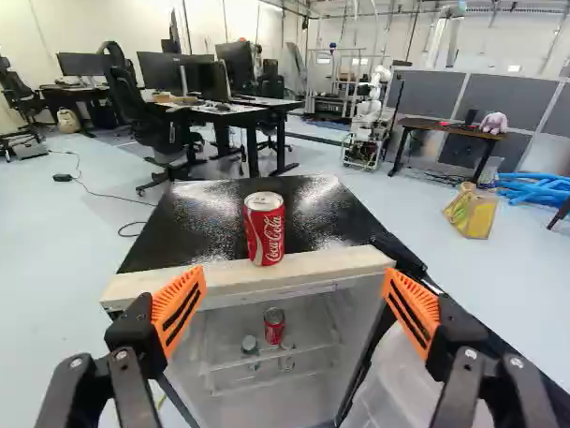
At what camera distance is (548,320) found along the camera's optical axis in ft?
3.637

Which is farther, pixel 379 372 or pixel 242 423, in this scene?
pixel 242 423

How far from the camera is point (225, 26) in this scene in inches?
237.85

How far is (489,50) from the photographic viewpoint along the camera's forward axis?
17.318ft

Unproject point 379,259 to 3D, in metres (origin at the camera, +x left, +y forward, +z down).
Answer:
(-0.158, 0.363, 0.077)

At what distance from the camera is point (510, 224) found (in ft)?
6.357

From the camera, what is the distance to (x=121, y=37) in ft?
15.523

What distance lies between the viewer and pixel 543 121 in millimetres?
2305

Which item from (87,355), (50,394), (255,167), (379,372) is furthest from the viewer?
(255,167)

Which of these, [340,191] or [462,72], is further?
[462,72]

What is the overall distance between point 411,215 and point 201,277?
2.241 m

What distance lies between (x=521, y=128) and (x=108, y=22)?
7054 millimetres

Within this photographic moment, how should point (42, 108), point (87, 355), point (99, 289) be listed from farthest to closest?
point (42, 108) > point (99, 289) > point (87, 355)

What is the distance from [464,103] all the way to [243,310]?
3.435 meters

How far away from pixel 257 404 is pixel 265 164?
8.977ft

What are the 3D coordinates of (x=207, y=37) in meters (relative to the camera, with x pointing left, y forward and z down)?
(1.957, 5.892, -4.441)

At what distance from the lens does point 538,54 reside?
4.774 meters

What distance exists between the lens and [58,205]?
2034mm

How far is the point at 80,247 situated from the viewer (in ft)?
5.076

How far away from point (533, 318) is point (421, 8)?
7662mm

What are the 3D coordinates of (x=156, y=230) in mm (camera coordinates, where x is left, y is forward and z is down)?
(246, 439, 34)

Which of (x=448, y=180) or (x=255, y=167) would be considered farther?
(x=448, y=180)

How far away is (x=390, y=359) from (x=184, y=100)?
8.139 feet
